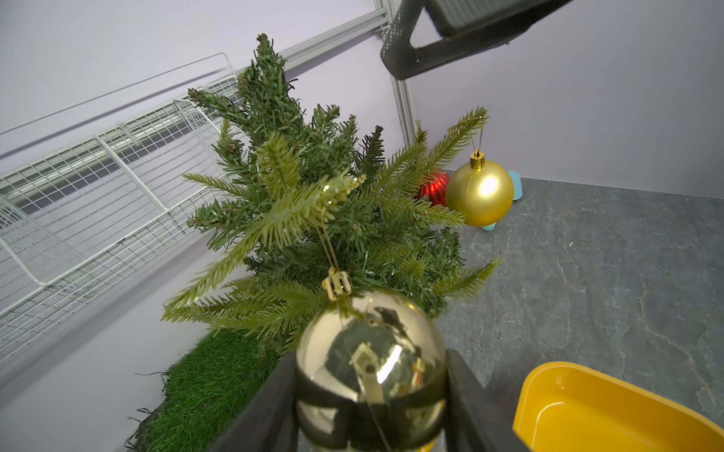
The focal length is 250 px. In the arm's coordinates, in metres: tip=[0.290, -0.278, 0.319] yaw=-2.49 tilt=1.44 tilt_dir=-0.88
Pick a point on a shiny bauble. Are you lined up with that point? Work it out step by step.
Shiny bauble: pixel (370, 348)
Going straight down, the gripper lands at: (365, 366)
Offset right in the image ≈ 0.009 m
Offset up in the image ≈ -0.009 m, after correcting for the viewing angle (in raw pixels, the point is above the landing spot)
Image right, in the arm's axes = (cos(yaw), sin(yaw)) = (cos(-2.49), sin(-2.49)) = (-0.795, -0.606)
Image up, in the arm's axes = (-sin(yaw), cos(yaw)) = (0.606, -0.795)
Move = offset right * image right + offset up * image up = 0.009 * (-0.795, -0.606) + (-0.009) * (0.606, -0.795) = (-0.013, 0.002) m
Target = tip + move = (0.290, -0.278) + (-0.013, 0.002) = (0.277, -0.276) m
Length of the move = sqrt((-0.013)^2 + 0.002^2) = 0.013 m
Lined up (within 0.02 m)? 0.013 < 0.02, so yes
